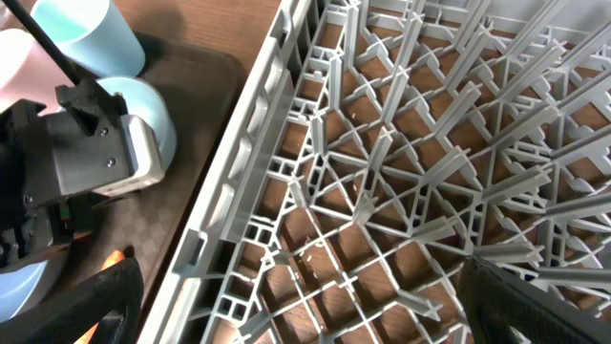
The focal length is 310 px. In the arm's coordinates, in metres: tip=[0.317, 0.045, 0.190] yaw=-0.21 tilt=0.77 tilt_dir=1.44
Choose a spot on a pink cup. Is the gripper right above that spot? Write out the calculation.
Pink cup: pixel (31, 73)
Where the gripper would land: (320, 280)
Error right in the picture ≈ -0.247 m
Error up in the picture ≈ 0.170 m
Picture right, in the arm's axes = (cos(yaw), sin(yaw)) = (cos(-0.21), sin(-0.21)) = (0.978, -0.208)
Picture up, in the arm's axes = (-sin(yaw), cos(yaw)) = (0.208, 0.978)
Move = error right * picture right + error up * picture up = -0.247 * (0.978, -0.208) + 0.170 * (0.208, 0.978) = (-0.206, 0.218) m
Target = tip + move = (0.317, 0.045) + (-0.206, 0.218) = (0.111, 0.263) m
Length of the move = sqrt((-0.206)^2 + 0.218^2) = 0.300 m
Lined up (within 0.02 m)? 0.300 >= 0.02, so no
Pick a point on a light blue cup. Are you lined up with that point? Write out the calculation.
Light blue cup: pixel (98, 44)
Where the gripper would land: (320, 280)
Error right in the picture ≈ -0.208 m
Error up in the picture ≈ 0.213 m
Picture right, in the arm's axes = (cos(yaw), sin(yaw)) = (cos(-0.21), sin(-0.21)) = (0.978, -0.208)
Picture up, in the arm's axes = (-sin(yaw), cos(yaw)) = (0.208, 0.978)
Move = error right * picture right + error up * picture up = -0.208 * (0.978, -0.208) + 0.213 * (0.208, 0.978) = (-0.159, 0.252) m
Target = tip + move = (0.317, 0.045) + (-0.159, 0.252) = (0.158, 0.297) m
Length of the move = sqrt((-0.159)^2 + 0.252^2) = 0.298 m
Lined up (within 0.02 m)? 0.298 >= 0.02, so no
